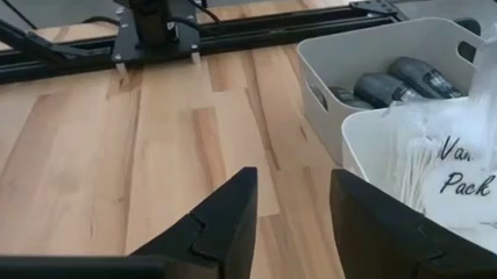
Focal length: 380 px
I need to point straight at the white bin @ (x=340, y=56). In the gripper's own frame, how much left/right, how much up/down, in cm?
7.3cm right / 2.9cm down

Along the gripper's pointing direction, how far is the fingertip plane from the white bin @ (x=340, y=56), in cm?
33.0cm

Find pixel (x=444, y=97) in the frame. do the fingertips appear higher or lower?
lower

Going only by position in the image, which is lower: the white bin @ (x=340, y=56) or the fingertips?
the fingertips

